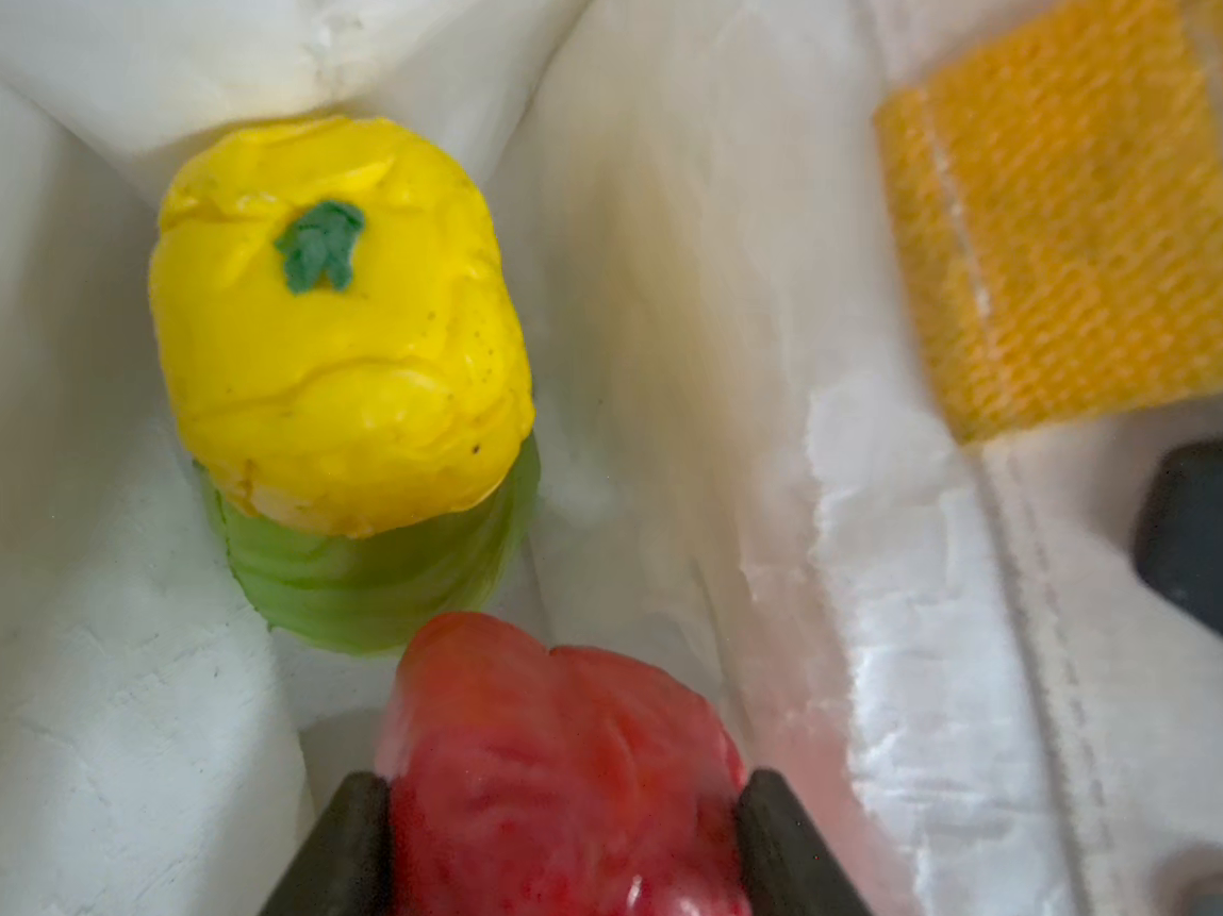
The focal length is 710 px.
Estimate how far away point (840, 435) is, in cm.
9.8
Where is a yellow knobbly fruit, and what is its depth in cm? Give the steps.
Location: (328, 295)
Edges: (163, 368), (504, 282)
Span in the image = √((504 - 163)² + (368 - 282)²) = 352 px
True span ≈ 4.9 cm
Distance from the camera = focal length · true span / span in the image = 710 · 4.9 / 352 = 9.9 cm
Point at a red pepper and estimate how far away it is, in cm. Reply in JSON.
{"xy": [569, 911], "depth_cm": 7.1}
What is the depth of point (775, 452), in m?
0.11
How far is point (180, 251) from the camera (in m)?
0.10
